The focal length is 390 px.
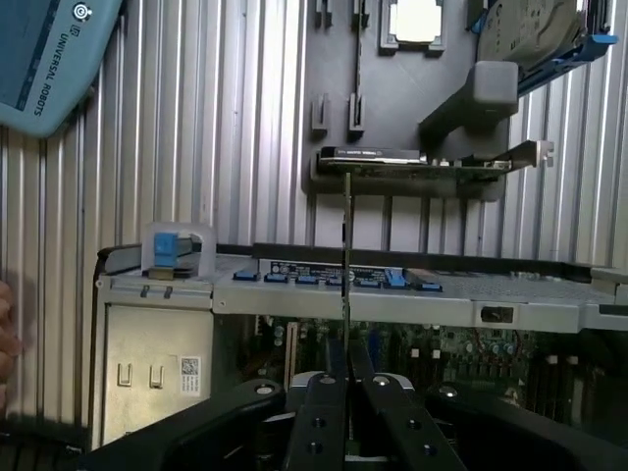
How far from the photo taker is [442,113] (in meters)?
0.319

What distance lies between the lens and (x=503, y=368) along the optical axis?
38.3 cm

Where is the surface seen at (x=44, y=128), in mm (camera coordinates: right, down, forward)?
(-252, -105, 359)

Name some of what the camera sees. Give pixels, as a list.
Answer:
- ram (345, 246)

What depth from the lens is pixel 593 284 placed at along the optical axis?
0.341m

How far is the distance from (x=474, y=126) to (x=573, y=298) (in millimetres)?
203

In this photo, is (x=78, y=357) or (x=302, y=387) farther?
(x=78, y=357)

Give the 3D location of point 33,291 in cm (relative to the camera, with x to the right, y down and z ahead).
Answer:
(-29.1, 5.4, 39.8)

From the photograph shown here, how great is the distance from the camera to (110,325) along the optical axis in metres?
0.236

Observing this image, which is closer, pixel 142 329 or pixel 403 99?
pixel 142 329

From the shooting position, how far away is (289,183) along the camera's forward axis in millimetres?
398

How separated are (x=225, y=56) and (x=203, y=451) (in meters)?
0.392

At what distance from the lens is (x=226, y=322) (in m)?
0.274

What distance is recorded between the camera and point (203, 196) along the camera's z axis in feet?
1.301

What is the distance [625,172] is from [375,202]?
0.267 m

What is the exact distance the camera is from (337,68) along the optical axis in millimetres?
386

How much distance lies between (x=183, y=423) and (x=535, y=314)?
223mm
